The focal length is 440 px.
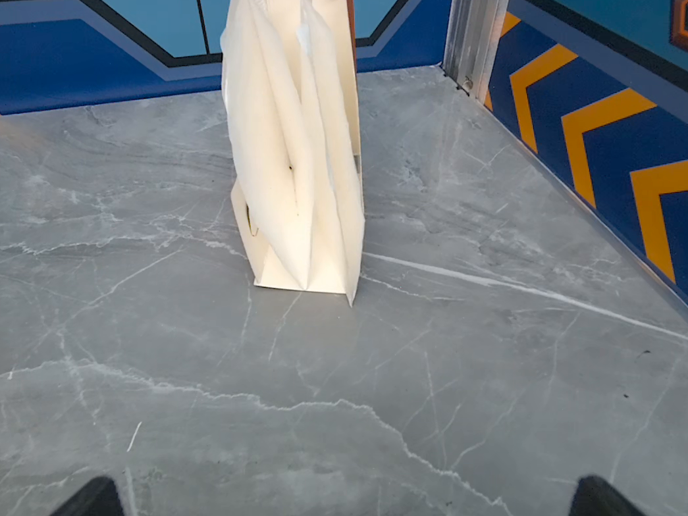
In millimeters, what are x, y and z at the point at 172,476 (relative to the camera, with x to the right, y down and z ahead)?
(-68, 81, 181)

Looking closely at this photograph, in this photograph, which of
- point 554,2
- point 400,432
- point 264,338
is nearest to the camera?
point 400,432

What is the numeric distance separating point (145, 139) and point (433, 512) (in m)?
0.311

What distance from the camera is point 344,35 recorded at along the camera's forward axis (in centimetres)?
20.3

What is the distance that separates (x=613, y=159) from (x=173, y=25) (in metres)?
0.389

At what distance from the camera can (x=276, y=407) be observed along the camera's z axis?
0.657 feet

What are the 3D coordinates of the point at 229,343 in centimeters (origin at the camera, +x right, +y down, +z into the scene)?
(-5.7, 3.9, 22.2)

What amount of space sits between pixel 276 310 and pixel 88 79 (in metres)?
0.313

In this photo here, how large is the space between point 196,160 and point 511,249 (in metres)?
0.227

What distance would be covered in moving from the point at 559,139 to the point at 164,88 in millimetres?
372

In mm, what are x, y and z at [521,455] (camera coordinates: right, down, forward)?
(75, 77, 187)

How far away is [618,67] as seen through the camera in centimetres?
32.2

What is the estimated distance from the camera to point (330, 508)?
6.83 inches

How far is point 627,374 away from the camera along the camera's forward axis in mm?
214

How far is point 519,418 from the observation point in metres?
0.198

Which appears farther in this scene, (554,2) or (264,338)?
(554,2)

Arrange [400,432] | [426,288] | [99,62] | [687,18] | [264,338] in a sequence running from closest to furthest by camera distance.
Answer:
1. [400,432]
2. [264,338]
3. [426,288]
4. [687,18]
5. [99,62]

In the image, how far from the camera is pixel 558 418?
19.8 cm

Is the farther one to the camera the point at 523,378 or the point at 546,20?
the point at 546,20

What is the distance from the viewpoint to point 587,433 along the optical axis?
0.194 metres

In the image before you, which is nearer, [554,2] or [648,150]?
[648,150]

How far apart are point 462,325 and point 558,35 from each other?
28.1 centimetres

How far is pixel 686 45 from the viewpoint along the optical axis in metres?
0.273
